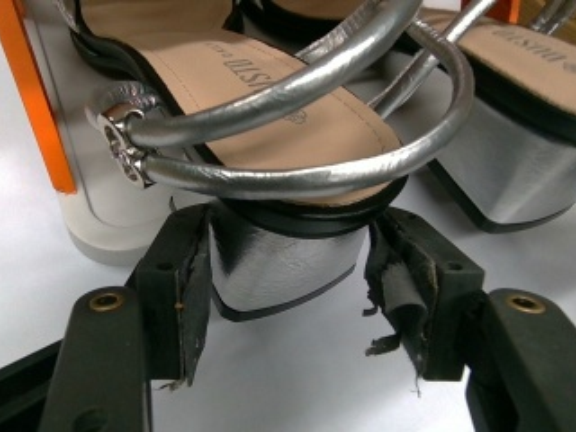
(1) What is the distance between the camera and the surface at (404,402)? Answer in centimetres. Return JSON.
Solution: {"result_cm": 13.6}
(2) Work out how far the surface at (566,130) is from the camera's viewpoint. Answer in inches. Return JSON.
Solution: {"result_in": 4.9}
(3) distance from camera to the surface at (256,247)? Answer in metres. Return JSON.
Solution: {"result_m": 0.089}
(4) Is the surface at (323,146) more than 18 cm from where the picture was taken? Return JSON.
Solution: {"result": false}
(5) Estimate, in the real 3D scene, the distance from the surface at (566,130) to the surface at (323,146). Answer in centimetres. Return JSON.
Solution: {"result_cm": 8.7}
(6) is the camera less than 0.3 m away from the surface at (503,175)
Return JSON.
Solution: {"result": true}
